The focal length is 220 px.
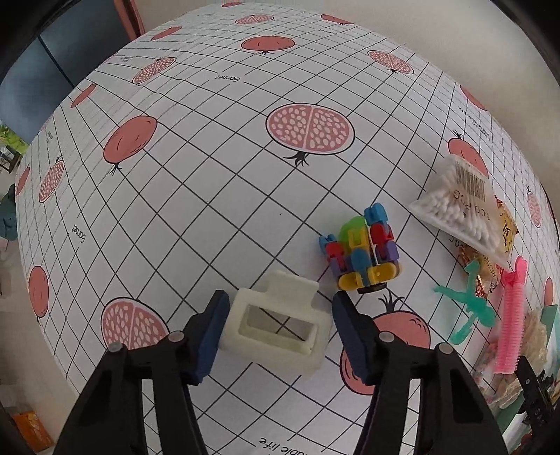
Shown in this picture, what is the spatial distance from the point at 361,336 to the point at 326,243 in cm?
6.1

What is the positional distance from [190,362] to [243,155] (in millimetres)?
135

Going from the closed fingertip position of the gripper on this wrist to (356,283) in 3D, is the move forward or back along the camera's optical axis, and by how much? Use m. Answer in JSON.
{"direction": "back", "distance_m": 0.023}

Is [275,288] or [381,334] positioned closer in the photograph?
[381,334]

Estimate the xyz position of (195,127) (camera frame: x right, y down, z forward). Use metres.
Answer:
(-0.072, -0.096, 0.155)

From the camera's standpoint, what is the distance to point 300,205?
0.452 ft

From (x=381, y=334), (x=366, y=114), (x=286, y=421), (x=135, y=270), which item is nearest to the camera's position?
(x=381, y=334)

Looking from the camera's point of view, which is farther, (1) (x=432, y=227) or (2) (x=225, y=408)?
(1) (x=432, y=227)

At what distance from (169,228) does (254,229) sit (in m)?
0.060

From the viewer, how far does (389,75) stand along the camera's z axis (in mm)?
180

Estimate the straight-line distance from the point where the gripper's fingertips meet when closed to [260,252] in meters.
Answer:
0.030

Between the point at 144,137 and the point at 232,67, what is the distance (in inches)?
4.90

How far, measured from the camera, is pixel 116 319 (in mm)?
119

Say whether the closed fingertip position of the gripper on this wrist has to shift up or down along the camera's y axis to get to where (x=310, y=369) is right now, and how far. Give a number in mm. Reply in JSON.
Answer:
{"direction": "down", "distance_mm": 32}

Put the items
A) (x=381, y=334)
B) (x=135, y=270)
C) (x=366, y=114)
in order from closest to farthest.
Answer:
1. (x=381, y=334)
2. (x=135, y=270)
3. (x=366, y=114)

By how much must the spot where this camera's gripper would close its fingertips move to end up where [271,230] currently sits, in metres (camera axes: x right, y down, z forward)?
(-0.005, -0.041, 0.003)

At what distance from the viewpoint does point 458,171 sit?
11.2 centimetres

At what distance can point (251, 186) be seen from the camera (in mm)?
141

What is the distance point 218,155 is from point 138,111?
0.134m

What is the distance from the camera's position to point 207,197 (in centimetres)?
13.9

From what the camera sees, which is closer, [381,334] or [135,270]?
[381,334]

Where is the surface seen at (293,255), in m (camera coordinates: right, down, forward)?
(0.009, 0.009, 0.130)

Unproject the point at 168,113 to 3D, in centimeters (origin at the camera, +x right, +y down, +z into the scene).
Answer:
(-10.7, -12.3, 16.1)

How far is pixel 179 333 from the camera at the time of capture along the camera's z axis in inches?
2.94

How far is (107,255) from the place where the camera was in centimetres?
12.9

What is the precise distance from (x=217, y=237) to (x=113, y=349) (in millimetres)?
91

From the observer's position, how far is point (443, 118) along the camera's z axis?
0.544 feet
